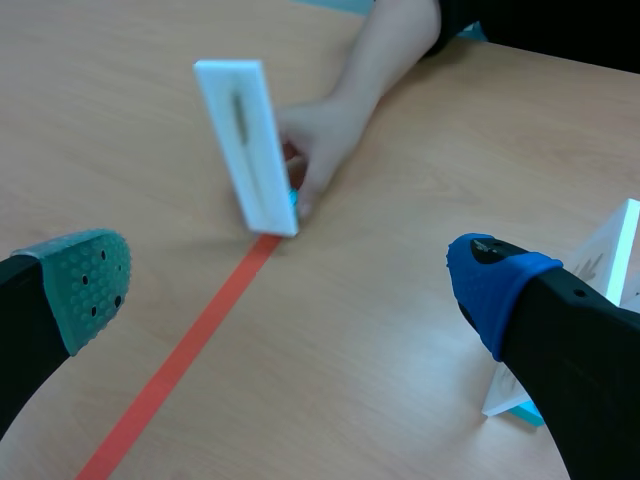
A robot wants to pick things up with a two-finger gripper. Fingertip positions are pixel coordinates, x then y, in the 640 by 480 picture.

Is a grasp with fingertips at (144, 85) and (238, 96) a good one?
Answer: No

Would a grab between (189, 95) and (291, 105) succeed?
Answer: Yes

